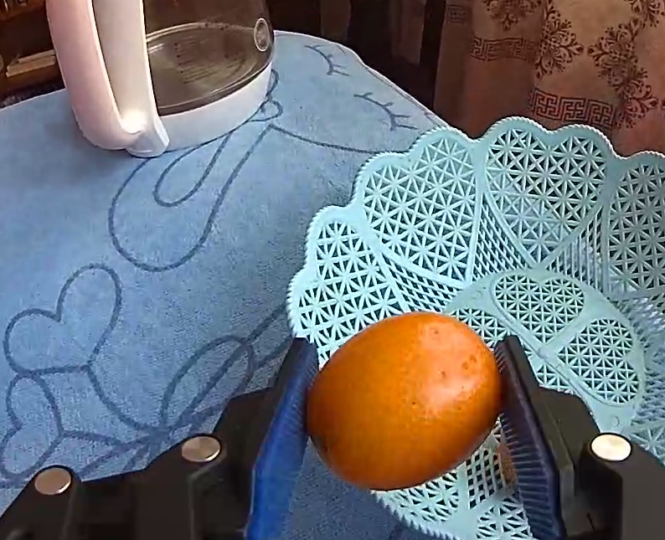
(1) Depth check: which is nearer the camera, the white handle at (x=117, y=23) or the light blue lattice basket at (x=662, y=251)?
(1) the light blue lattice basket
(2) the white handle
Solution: 1
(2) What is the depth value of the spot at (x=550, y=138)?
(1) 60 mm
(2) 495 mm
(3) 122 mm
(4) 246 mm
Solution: 4
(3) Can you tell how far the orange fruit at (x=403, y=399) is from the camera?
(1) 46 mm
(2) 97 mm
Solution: 2
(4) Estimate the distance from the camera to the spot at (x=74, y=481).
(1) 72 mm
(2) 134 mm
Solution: 1
